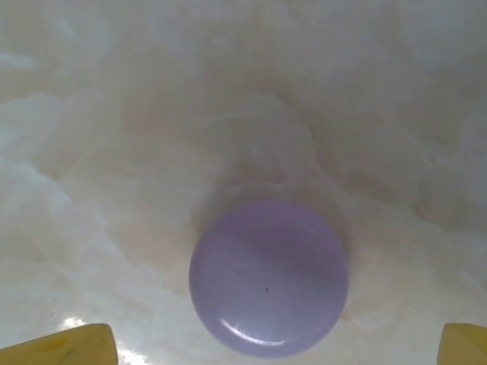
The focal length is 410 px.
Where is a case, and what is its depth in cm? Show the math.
Pixel: (270, 276)
Opposite edges: (188, 278), (348, 278)
Size in pixels = 348 - 188 = 160 px
Physical size: about 4.8 cm
Depth = focal length * physical size / size in pixels = 410 * 4.8 / 160 = 12.3 cm
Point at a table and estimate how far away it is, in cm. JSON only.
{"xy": [410, 92], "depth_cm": 13.4}
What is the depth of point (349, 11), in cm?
13.3
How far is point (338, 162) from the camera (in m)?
0.136
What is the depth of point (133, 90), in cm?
13.7
